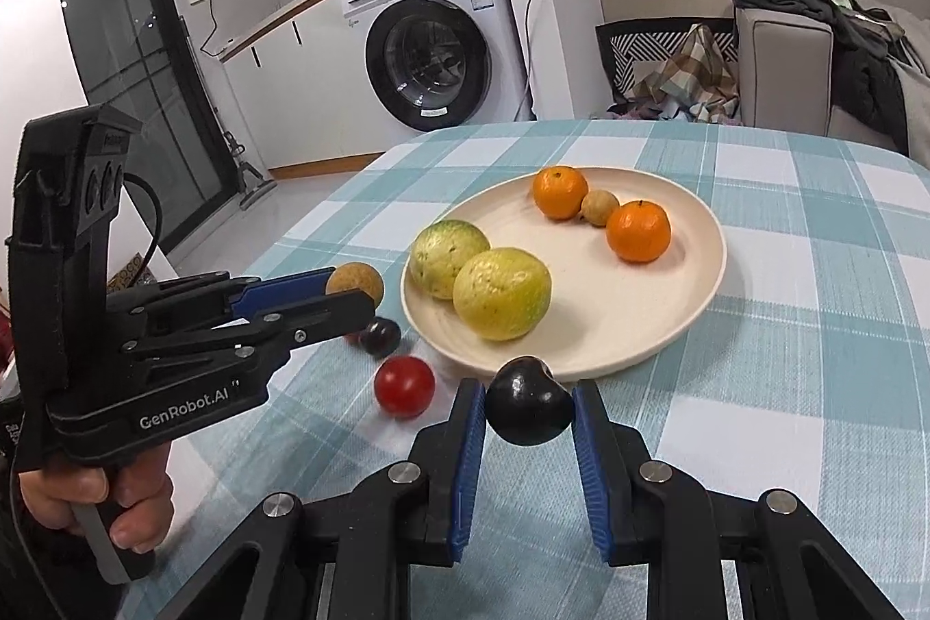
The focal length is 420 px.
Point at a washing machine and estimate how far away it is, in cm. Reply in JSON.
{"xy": [432, 19], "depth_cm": 104.2}
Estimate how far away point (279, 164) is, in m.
2.010
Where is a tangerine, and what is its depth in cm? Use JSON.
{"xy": [637, 229], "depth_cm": 23.7}
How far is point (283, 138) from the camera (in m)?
1.847
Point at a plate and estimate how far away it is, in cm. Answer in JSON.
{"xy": [615, 313], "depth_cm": 22.9}
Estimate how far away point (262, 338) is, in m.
0.126
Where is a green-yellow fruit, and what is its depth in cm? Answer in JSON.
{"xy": [505, 288], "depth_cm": 19.9}
